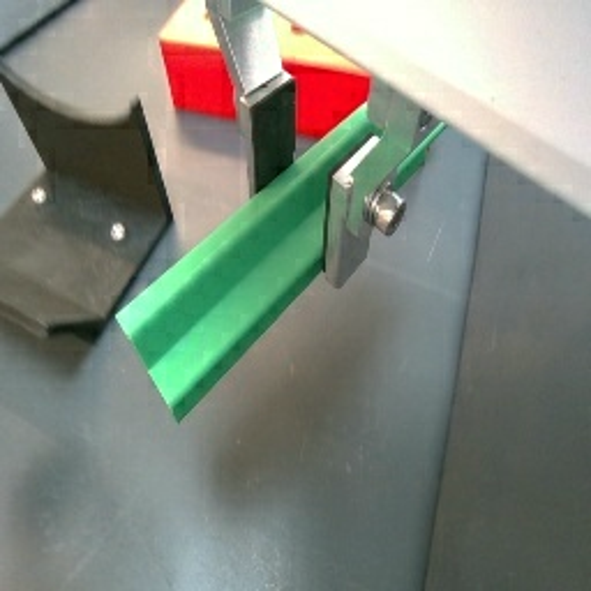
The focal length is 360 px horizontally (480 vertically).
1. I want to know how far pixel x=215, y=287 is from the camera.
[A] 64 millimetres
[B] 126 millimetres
B
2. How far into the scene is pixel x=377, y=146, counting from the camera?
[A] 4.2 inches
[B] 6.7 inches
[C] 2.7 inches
A
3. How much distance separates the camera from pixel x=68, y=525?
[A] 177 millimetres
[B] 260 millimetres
A
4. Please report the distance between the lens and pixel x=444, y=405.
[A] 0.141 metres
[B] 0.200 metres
B
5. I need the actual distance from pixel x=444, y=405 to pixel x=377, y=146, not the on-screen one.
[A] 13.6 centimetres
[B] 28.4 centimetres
A
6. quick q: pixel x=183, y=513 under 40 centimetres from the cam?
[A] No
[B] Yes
B
